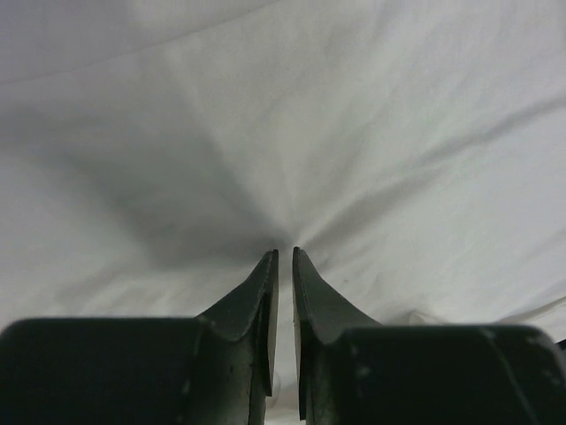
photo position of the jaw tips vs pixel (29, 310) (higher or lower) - higher
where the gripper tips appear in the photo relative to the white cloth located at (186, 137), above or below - below
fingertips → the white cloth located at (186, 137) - 0.07 metres
